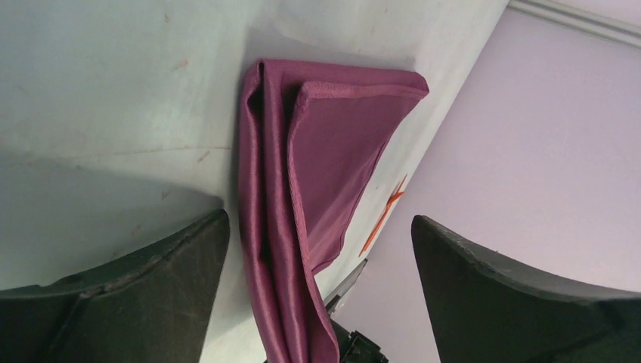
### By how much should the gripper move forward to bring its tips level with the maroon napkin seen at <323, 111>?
Close to 5.7 centimetres.

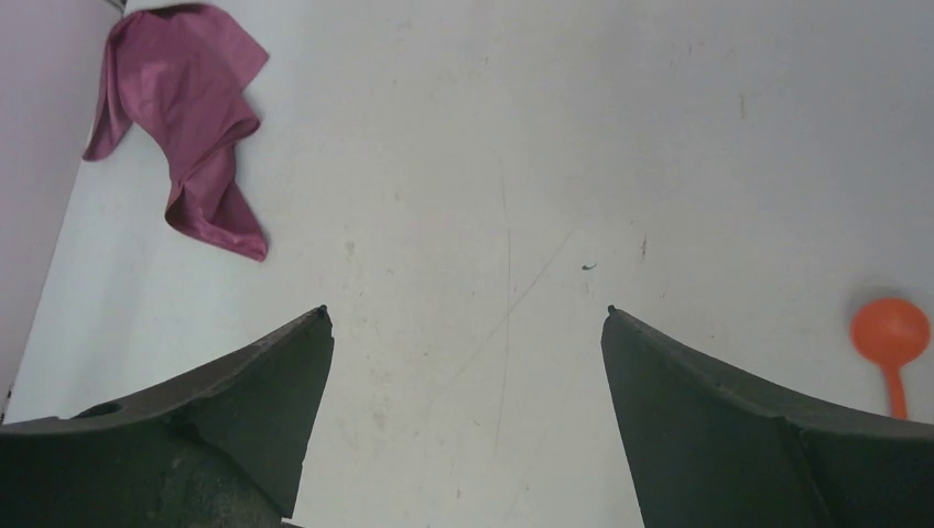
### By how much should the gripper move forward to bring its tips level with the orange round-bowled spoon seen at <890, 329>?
Close to 7.7 centimetres.

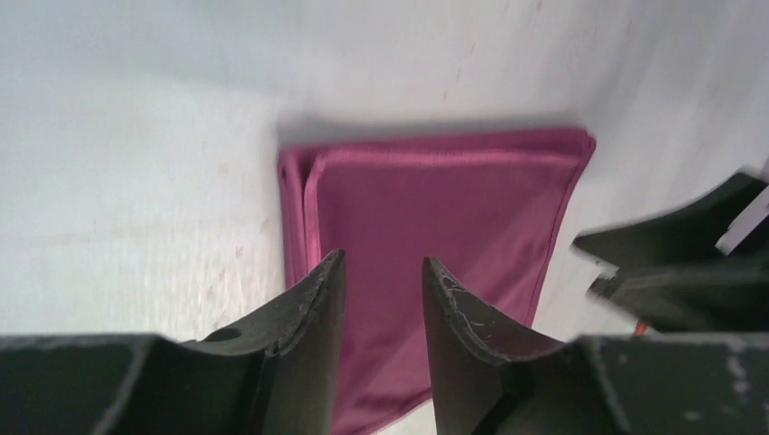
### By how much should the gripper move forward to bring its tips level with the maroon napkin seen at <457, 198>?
Close to 9.7 centimetres.

